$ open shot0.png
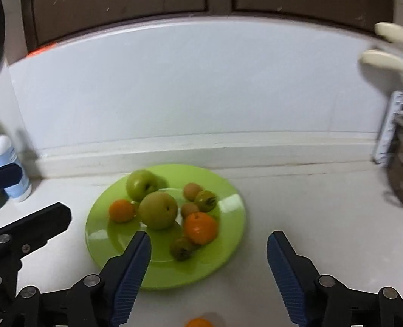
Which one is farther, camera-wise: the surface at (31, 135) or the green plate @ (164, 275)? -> surface at (31, 135)
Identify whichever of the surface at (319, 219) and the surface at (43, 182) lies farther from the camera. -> surface at (43, 182)
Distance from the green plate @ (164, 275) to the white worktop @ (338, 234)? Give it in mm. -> 241
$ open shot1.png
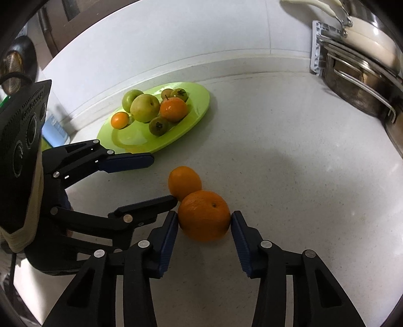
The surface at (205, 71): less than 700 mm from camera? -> yes
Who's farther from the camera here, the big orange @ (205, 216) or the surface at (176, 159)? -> surface at (176, 159)
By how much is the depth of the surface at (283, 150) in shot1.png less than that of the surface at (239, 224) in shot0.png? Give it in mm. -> 120
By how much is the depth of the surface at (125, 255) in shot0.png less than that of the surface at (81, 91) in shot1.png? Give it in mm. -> 182
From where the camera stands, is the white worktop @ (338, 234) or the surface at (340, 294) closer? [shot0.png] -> surface at (340, 294)
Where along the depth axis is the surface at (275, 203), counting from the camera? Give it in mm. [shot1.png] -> 134
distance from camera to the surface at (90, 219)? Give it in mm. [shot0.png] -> 302
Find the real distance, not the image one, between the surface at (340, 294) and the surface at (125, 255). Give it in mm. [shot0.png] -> 90
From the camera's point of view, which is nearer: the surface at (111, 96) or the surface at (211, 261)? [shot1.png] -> surface at (211, 261)
